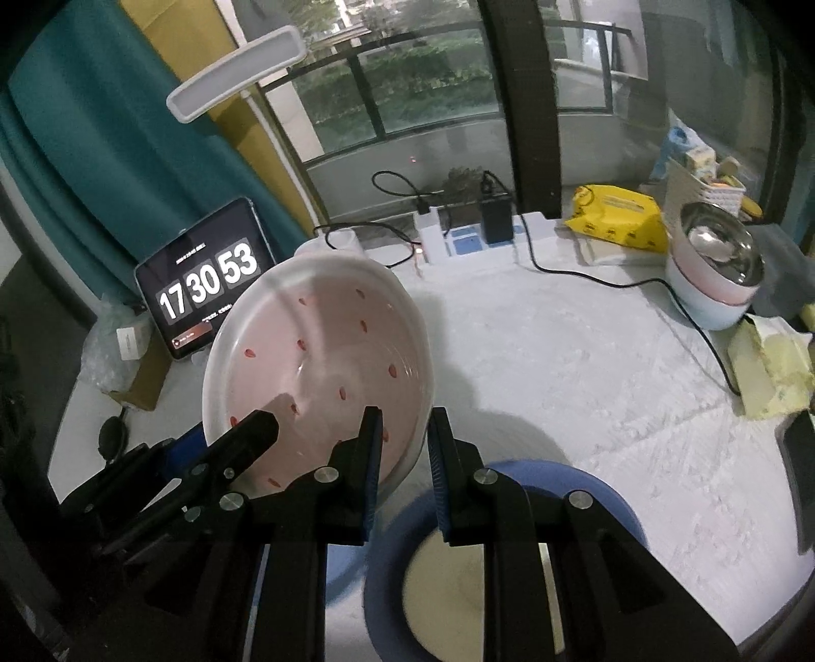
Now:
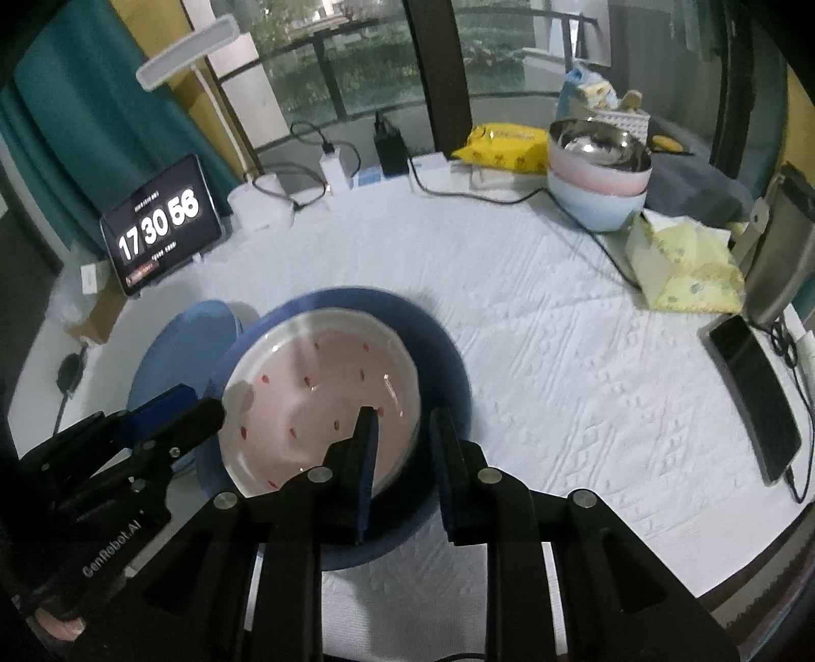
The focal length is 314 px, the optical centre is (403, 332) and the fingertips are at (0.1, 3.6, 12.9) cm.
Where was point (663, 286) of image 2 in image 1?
[763, 402]
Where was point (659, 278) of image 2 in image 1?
[760, 395]
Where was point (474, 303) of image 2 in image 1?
[607, 420]
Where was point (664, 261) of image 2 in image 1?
[767, 379]
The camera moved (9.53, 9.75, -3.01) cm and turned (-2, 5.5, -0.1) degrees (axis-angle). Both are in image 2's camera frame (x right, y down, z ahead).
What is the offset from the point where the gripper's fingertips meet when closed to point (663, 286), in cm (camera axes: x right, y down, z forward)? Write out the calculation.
Match in image 1: (763, 402)
Lens distortion: too large to triangulate
Depth by eye: about 18.9 cm
Right of the camera: about 21.3 cm
Down from the camera: about -3.8 cm
Offset = (right, down, depth) - fingertips = (21.3, -3.8, 18.9) - (0.1, 3.6, 12.9) = (21.2, -7.4, 6.0) cm
Between the fingers? no
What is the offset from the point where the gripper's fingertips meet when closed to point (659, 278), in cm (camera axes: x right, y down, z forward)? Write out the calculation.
Match in image 1: (760, 395)
Lens distortion: too large to triangulate
Depth by eye: about 19.5 cm
Right of the camera: about 21.4 cm
Down from the camera: about -4.5 cm
Offset = (right, down, depth) - fingertips = (21.4, -4.5, 19.5) - (0.1, 3.6, 12.9) = (21.3, -8.1, 6.6) cm
Between the fingers? no
